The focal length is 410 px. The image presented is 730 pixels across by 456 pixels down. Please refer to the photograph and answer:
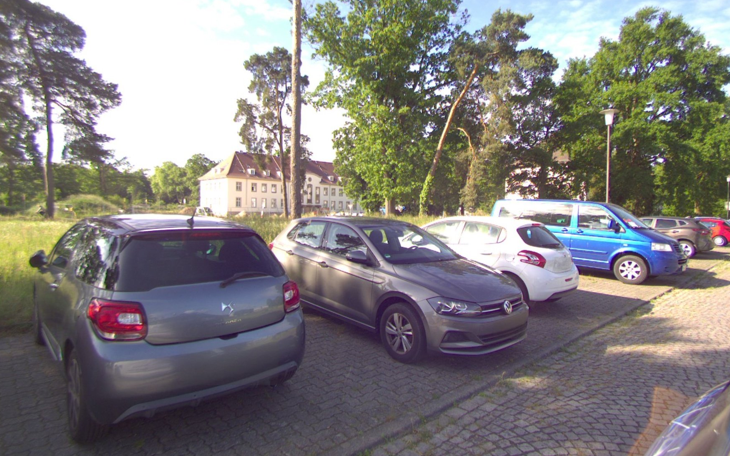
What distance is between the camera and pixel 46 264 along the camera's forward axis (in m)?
3.93

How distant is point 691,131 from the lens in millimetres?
52784

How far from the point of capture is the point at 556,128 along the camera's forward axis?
49661 millimetres

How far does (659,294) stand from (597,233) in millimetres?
2283

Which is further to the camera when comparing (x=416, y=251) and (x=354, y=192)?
(x=354, y=192)

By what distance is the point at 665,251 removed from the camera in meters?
9.65

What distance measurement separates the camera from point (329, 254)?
17.6 feet

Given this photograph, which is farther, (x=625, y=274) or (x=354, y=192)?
(x=354, y=192)

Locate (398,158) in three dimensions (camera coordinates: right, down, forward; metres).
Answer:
(3.38, -6.75, 41.50)

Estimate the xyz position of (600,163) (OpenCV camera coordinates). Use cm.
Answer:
(3120, -822, 5560)

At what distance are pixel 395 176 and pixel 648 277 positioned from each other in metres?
35.1

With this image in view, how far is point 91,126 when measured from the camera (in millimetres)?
39201

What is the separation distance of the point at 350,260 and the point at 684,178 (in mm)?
57780

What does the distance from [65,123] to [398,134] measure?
32739 millimetres

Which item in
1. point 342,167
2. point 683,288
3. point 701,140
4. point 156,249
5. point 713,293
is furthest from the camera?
point 342,167

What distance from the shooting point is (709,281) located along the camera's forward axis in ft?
34.8

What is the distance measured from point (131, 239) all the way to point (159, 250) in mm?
208

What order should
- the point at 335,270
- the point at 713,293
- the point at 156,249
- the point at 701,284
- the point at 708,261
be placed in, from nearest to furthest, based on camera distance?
the point at 156,249 < the point at 335,270 < the point at 713,293 < the point at 701,284 < the point at 708,261

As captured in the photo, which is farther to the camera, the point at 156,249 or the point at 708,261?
the point at 708,261

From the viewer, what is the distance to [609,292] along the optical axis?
856cm

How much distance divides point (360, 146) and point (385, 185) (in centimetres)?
502

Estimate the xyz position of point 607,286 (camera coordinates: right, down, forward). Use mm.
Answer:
(5377, 1238, 9409)

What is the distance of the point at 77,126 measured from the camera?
3803 centimetres
